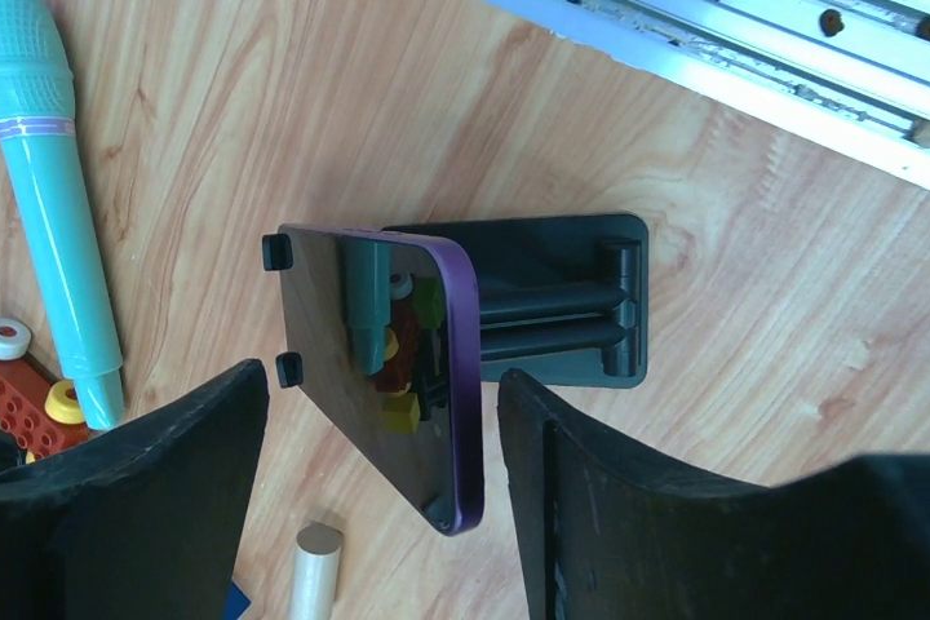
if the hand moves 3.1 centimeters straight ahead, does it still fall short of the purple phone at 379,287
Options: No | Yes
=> No
